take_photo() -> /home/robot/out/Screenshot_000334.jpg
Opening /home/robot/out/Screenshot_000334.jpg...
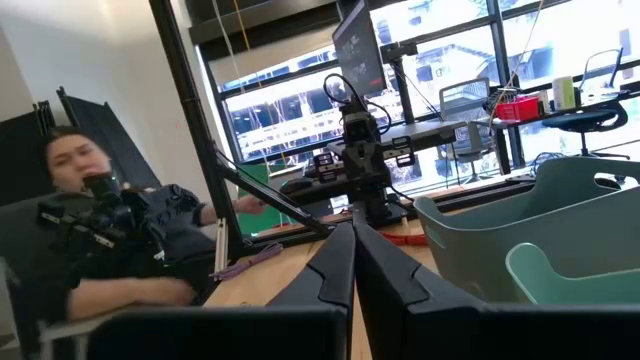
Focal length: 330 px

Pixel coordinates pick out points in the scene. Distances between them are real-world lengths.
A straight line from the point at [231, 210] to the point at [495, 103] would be 8 feet long.
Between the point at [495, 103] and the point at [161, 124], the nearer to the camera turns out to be the point at [495, 103].
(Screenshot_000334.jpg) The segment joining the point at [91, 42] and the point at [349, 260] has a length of 11 feet.
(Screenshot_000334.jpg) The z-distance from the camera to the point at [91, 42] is 8 feet.
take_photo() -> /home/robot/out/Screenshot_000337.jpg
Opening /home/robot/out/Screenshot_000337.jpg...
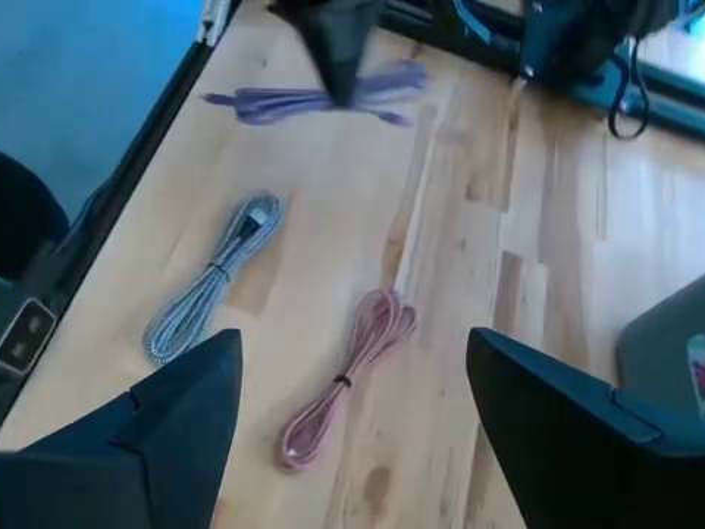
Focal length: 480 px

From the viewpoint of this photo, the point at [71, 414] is 1 foot away.
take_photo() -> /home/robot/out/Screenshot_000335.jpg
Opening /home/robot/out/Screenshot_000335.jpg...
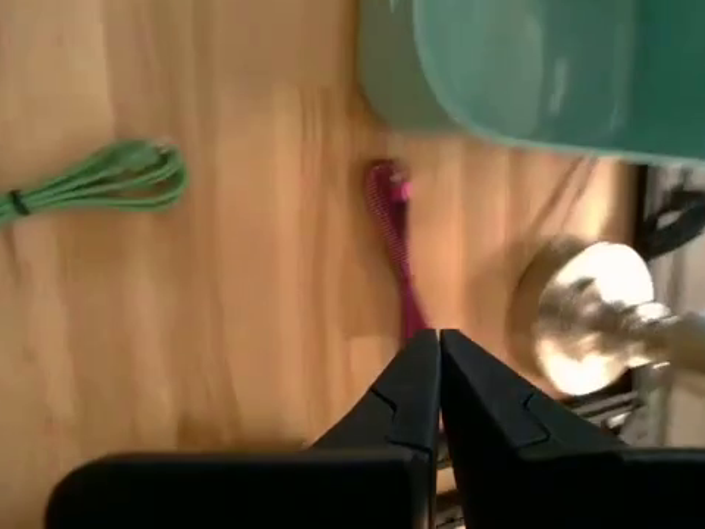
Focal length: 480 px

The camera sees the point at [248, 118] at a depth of 1 foot.
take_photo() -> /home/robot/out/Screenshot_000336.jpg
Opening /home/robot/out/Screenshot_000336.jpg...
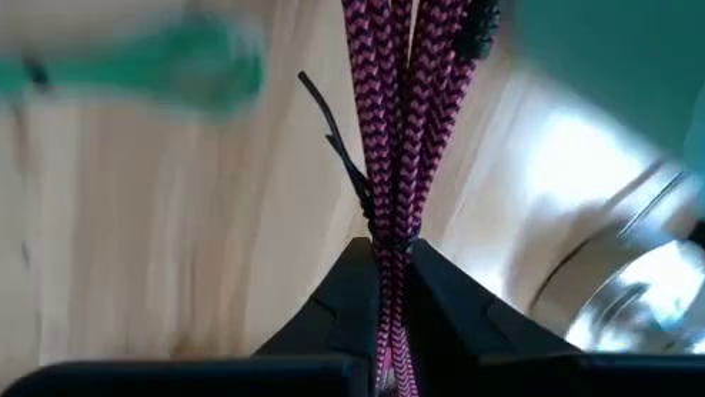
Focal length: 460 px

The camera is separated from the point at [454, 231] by 1 foot.
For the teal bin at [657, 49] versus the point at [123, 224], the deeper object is the point at [123, 224].
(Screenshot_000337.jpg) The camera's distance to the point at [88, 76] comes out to 5 feet.
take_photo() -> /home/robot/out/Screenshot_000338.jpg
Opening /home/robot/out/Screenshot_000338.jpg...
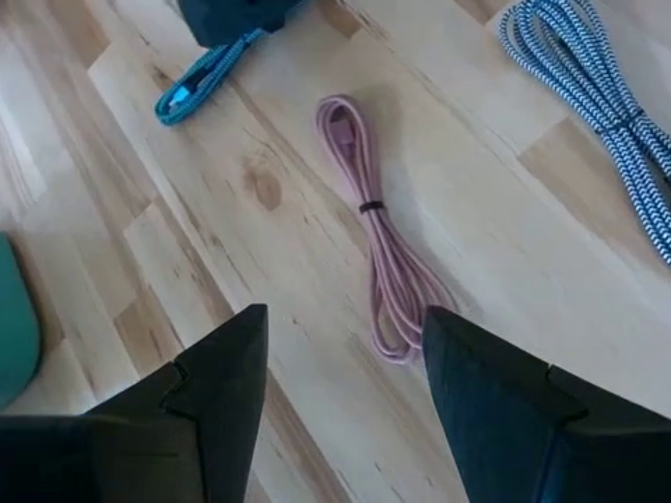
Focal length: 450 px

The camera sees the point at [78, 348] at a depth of 1 foot.
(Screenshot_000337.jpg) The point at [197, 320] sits 1 foot from the camera.
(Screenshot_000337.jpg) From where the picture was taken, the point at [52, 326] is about 1 foot away.
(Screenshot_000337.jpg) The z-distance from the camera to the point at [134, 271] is 1 foot.
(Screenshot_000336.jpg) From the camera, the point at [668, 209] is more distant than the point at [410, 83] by 1 foot.
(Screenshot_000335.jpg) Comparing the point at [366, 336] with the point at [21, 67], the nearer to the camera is the point at [21, 67].
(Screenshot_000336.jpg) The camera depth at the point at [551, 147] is 1 foot.
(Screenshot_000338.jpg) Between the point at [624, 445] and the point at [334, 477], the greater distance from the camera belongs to the point at [334, 477].
